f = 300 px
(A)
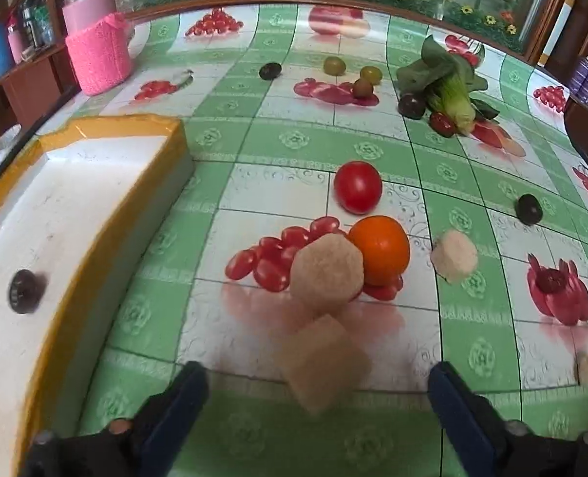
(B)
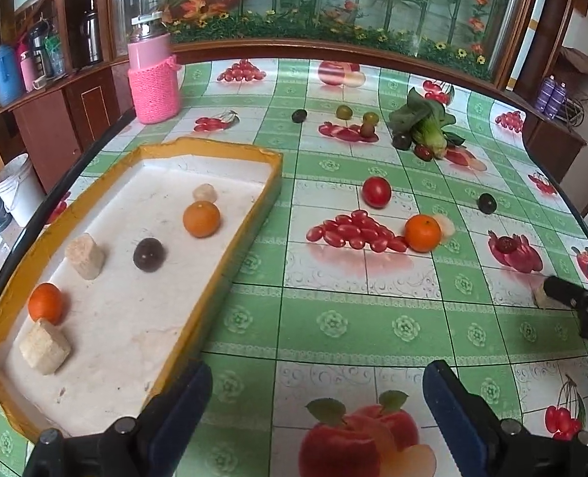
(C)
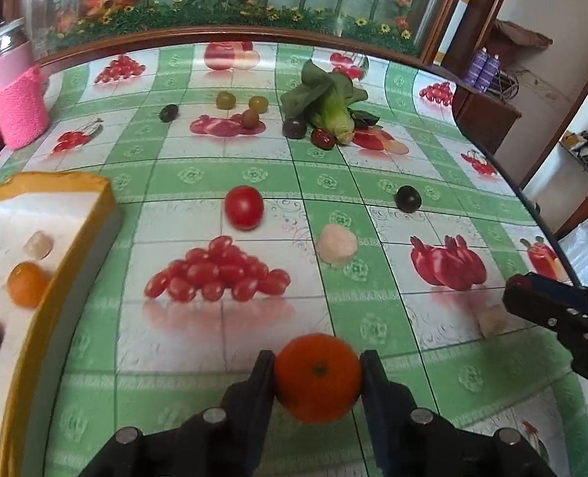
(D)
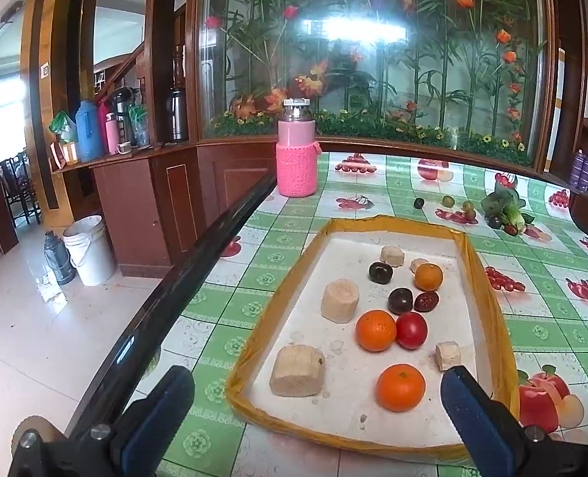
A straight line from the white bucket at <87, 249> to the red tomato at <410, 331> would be 1819 millimetres long.
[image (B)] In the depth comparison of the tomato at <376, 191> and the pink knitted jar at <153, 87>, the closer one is the tomato.
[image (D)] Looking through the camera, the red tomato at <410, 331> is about 226 millimetres away.
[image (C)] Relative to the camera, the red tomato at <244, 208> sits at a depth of 206 millimetres.
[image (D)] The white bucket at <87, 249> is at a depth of 1474 millimetres.
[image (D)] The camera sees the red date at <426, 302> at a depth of 271 millimetres.
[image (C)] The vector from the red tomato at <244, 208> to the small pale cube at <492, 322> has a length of 213 millimetres.
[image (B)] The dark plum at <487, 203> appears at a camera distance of 309 millimetres.
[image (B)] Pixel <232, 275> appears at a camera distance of 214 millimetres.
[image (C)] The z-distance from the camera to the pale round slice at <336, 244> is 203 millimetres.
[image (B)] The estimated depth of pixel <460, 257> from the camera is 262 millimetres.
